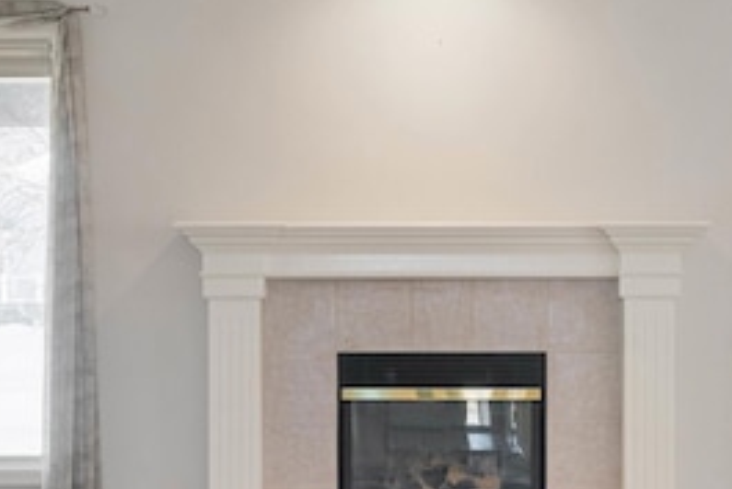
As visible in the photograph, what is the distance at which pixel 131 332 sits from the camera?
4840mm

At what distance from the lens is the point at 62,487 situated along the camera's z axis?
4.69 m

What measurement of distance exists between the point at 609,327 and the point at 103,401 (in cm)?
211

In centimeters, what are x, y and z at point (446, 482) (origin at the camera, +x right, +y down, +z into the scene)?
(34, 99, 476)

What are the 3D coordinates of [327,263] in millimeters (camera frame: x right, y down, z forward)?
(-154, 82, 4718)

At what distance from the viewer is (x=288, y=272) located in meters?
4.73

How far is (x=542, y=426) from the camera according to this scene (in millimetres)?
4732

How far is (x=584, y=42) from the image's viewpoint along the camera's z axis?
4814 millimetres

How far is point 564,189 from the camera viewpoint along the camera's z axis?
15.7 ft

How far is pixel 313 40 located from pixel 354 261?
952 millimetres

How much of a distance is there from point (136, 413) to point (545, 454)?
5.60 ft

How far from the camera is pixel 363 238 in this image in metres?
4.66

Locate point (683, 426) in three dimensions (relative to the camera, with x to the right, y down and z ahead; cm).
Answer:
(132, 76, 467)

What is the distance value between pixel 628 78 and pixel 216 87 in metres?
1.72

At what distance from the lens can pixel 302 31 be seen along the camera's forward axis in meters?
4.89

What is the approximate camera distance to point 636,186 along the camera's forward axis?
187 inches

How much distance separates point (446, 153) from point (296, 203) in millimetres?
655

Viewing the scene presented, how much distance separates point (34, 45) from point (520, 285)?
225 centimetres
